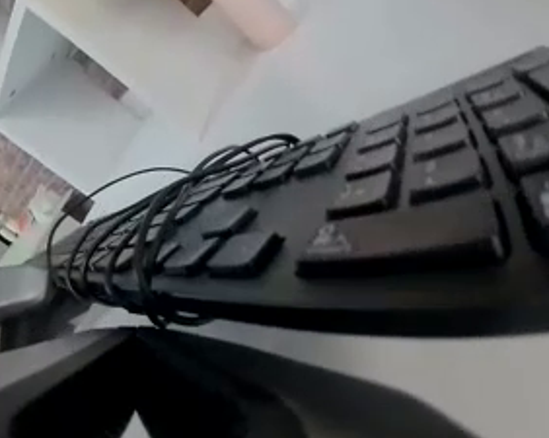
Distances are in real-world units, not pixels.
- Distance between pixel column 115, row 69 and pixel column 277, row 18 please
Reply in plain English.
- ~18.8 centimeters
- Give me the depth of pixel column 115, row 69. Reply in plain English.
- Estimated at 23.7 centimeters.
- Based on this photo, what's the distance between pixel column 148, row 166 and pixel column 300, row 18? Reply in plain English.
- Around 27.3 centimeters.
